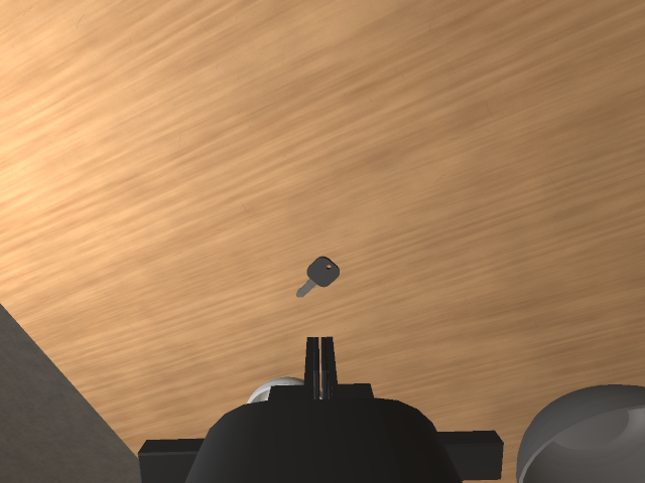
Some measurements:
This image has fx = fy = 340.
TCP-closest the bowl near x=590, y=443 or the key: the key
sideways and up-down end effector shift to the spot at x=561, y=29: right by 145 millimetres and up by 172 millimetres
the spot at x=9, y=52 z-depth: 228 millimetres
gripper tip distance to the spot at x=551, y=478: 331 millimetres
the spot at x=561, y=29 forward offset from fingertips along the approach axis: 73 millimetres
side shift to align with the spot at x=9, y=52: left by 207 millimetres
